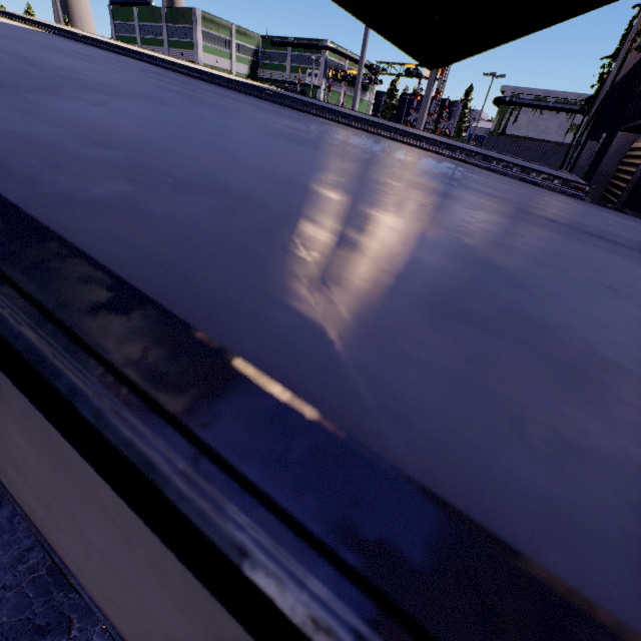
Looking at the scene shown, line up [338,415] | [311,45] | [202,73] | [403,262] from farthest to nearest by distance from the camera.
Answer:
[311,45] → [202,73] → [403,262] → [338,415]

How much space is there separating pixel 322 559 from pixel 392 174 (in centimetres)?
119

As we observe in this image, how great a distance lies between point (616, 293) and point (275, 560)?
0.75 metres

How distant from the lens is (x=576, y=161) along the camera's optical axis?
33.4 feet

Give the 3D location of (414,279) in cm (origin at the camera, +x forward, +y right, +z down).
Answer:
(45, 13, -6)

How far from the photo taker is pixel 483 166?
2.25 meters

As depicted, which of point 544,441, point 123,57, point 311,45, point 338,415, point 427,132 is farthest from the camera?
point 311,45

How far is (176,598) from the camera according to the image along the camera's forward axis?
0.46m

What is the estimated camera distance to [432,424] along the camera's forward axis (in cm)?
24

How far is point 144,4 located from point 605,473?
89272 millimetres

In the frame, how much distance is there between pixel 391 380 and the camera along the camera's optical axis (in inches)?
10.7

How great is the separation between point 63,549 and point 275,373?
82.2 inches

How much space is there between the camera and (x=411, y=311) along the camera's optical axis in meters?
0.38

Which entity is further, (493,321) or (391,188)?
(391,188)

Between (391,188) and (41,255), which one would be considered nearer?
(41,255)

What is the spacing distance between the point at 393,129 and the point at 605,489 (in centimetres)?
532

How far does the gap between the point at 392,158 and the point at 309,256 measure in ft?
4.46

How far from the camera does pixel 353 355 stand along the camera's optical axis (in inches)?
11.4

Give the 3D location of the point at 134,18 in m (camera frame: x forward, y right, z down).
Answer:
(60.41, -35.02, -56.91)

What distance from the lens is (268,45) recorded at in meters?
65.2

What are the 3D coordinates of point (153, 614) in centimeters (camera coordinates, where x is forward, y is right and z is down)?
(68, -35, 63)

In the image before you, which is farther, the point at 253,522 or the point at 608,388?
the point at 608,388

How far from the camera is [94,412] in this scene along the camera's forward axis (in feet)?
0.92
